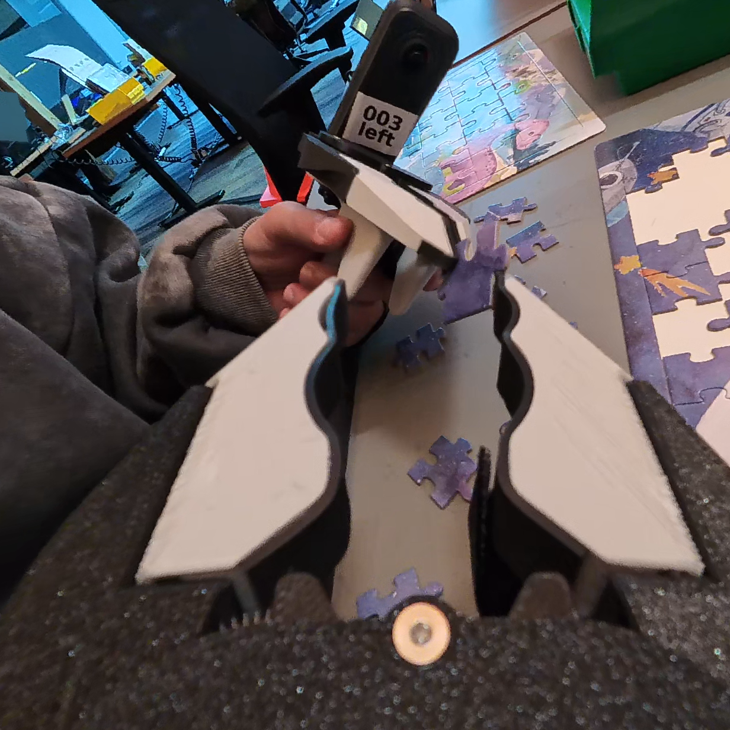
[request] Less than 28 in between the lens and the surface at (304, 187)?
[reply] No.
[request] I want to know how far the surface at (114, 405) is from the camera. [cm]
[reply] 31.3 cm.
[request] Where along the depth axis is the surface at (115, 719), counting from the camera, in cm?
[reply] 5.2 cm.
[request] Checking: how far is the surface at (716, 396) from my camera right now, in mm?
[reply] 185 mm.
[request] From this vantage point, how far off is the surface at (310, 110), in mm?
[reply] 1072 mm.
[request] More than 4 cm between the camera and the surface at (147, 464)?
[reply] Yes.
